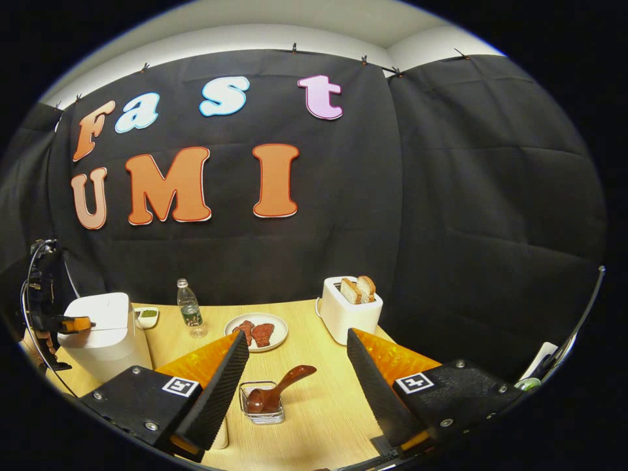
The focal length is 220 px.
Could you estimate how far the point at (326, 343) is from the camera?
That's 51.1 cm.
How much distance separates the camera from the point at (376, 191)?
The point at (376, 191) sits about 80.4 cm away.
How far off is the point at (268, 231) from whoever took this picture?
Approximately 72.6 cm.
Say the depth of the point at (320, 212).
76.1 cm, roughly.
What depth would a depth sensor at the camera report for the point at (167, 152)?
The point at (167, 152) sits about 54.9 cm away.
How far does the camera sit from the point at (407, 363)?
I'd estimate 8.6 cm.
how far away is the point at (218, 359) from the camera in this shot
9.1 cm.
